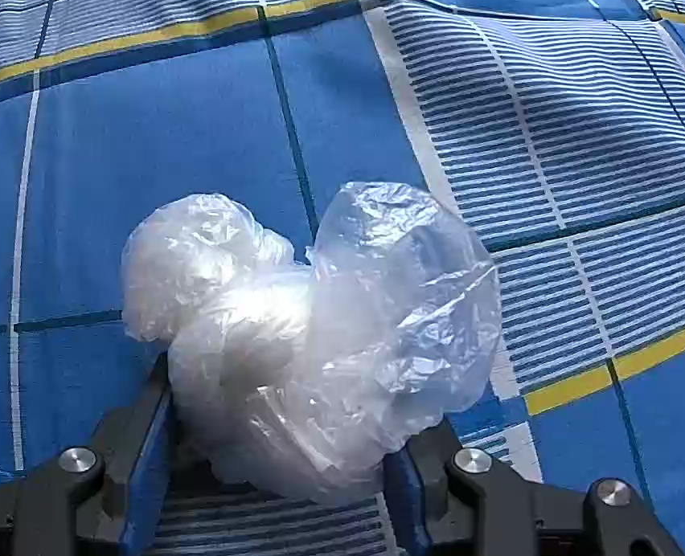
Q: distance between the crumpled plastic bag seen at (307,316) and pixel (336,169) (inches)? Answer in JSON.

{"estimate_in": 2.8}

Determine the distance from pixel (162,47) to pixel (638,77). Answer in inches. Answer in JSON.

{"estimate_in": 8.1}

I want to know how far pixel (493,206) is from the camera. Answer in inches. Answer in JSON.

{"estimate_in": 6.0}

closest to cam between the crumpled plastic bag seen at (307,316) and pixel (638,77)? Answer in JSON.

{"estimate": "crumpled plastic bag seen at (307,316)"}

